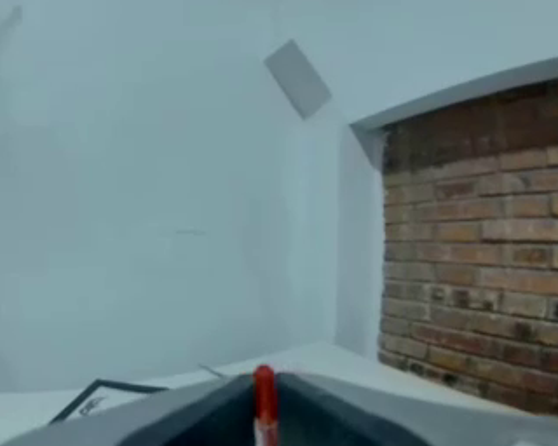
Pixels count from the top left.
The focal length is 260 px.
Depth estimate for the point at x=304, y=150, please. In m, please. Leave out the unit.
0.834
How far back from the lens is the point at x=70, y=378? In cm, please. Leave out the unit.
40.1
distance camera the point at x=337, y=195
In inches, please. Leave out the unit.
28.7
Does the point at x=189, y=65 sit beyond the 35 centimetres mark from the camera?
yes
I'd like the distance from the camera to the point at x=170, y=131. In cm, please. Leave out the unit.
58.8
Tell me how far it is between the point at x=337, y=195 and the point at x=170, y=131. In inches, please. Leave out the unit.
18.4
